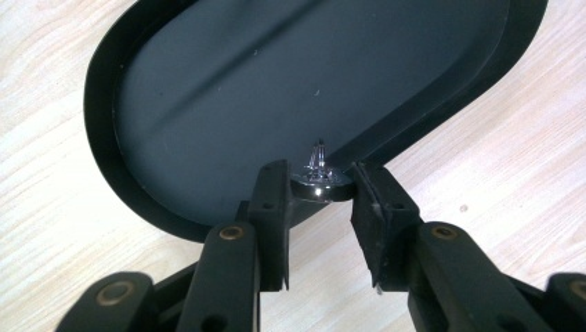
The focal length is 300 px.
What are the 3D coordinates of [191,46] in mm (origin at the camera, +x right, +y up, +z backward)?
(-65, 76, -190)

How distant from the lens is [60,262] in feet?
0.66

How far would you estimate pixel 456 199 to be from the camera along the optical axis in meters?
0.23

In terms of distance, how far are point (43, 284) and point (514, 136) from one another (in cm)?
35.3

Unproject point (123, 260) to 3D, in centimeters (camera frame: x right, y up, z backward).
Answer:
(-11.7, -6.5, -20.6)

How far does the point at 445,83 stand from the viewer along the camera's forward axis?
211 mm

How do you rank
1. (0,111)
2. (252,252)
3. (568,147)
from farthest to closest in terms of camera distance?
(568,147) > (0,111) > (252,252)

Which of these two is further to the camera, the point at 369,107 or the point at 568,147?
the point at 568,147

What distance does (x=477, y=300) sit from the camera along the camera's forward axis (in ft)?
0.17

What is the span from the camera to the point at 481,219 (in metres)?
0.23

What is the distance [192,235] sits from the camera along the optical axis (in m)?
0.19

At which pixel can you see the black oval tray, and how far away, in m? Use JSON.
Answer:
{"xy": [109, 125], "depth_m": 0.188}

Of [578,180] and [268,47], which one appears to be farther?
[578,180]

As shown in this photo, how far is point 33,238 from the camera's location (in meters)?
0.20

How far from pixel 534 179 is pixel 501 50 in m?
0.10

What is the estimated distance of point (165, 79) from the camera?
19.2 centimetres

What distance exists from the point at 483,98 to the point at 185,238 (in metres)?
0.23

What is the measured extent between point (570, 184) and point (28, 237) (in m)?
0.40
